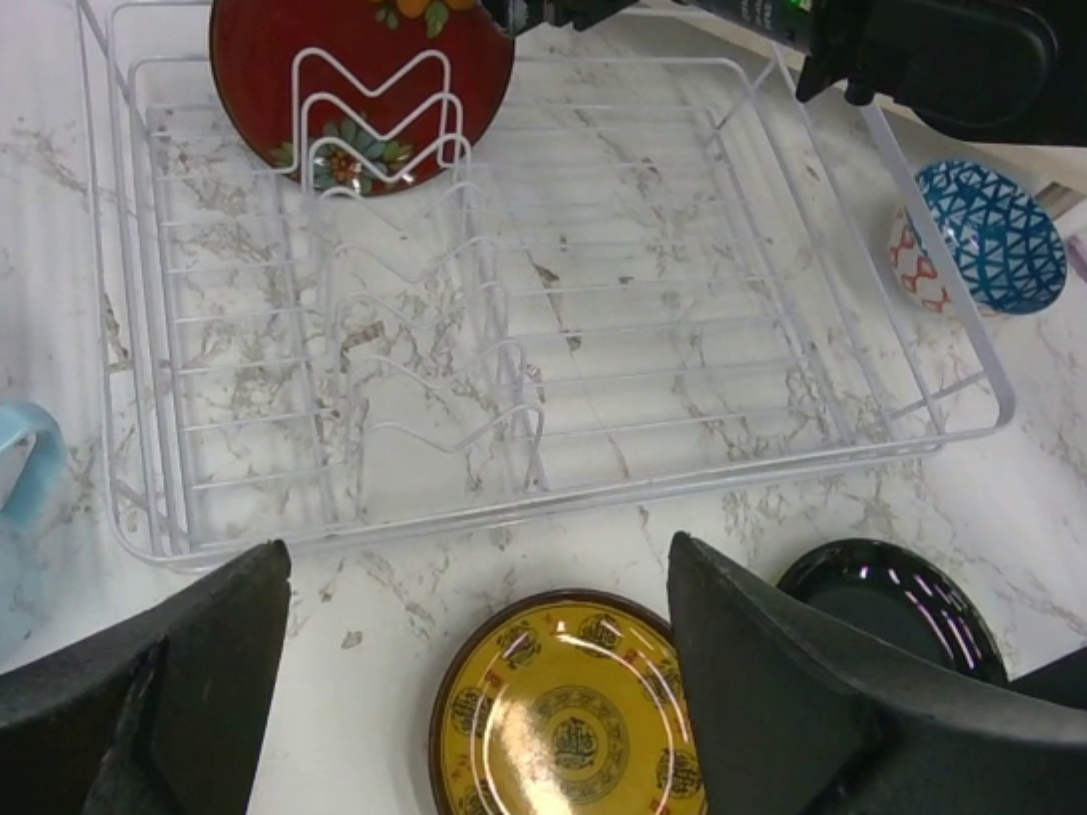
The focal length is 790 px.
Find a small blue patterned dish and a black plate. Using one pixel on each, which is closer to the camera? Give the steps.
Small blue patterned dish: at (1004, 242), depth ≈ 53.1 cm
Black plate: at (880, 588), depth ≈ 43.1 cm
Depths: 43.1 < 53.1
Closer: black plate
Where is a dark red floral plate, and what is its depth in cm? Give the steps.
Location: (375, 26)
Edge pixels: (218, 88), (505, 88)
Span in pixels = 505 − 218 = 287 px
True span ≈ 15.2 cm
Distance from the camera = focal length × true span / span in pixels = 790 × 15.2 / 287 = 41.8 cm
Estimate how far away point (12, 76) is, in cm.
44.8
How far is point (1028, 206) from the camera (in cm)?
51.5
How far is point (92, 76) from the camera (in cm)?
46.1
